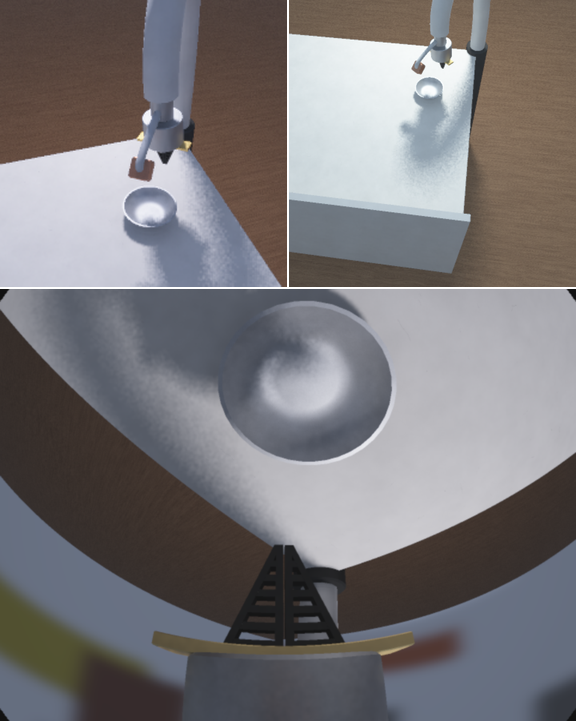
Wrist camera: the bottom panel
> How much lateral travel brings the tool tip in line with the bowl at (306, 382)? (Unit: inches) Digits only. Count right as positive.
+0.7
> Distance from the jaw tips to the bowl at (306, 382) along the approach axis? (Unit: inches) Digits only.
3.6
